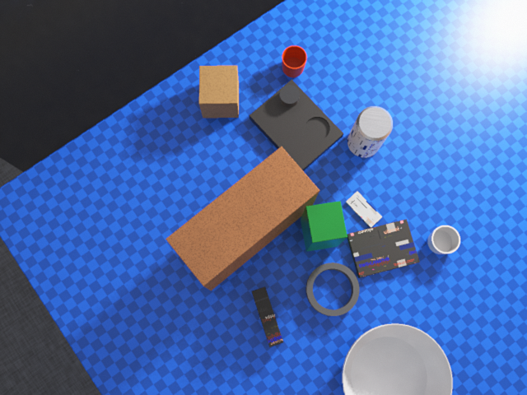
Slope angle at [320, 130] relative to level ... 0 deg
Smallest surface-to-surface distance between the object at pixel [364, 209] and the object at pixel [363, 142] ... 7.0 cm
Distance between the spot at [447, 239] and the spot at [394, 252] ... 11.1 cm
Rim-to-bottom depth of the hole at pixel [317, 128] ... 0.5 cm
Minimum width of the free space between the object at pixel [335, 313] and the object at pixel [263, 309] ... 7.0 cm
